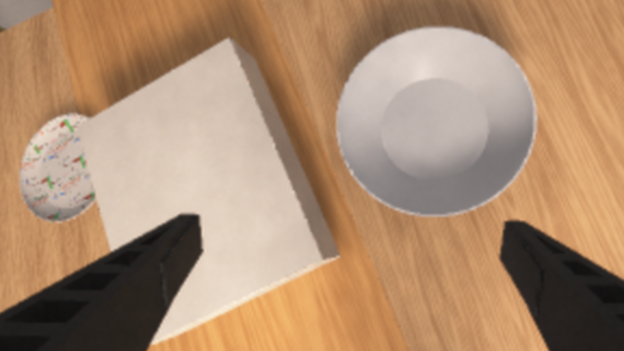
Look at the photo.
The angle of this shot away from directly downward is 20 degrees.
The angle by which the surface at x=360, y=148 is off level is 49 degrees.
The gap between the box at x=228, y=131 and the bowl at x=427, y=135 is 5.2 centimeters.
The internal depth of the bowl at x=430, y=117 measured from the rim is 4.2 centimeters.
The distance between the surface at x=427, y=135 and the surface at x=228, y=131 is 19.9 centimeters.
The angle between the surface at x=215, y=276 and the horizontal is 0 degrees.
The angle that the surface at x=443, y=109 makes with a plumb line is 90 degrees.
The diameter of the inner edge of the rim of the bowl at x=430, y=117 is 17.5 centimeters.
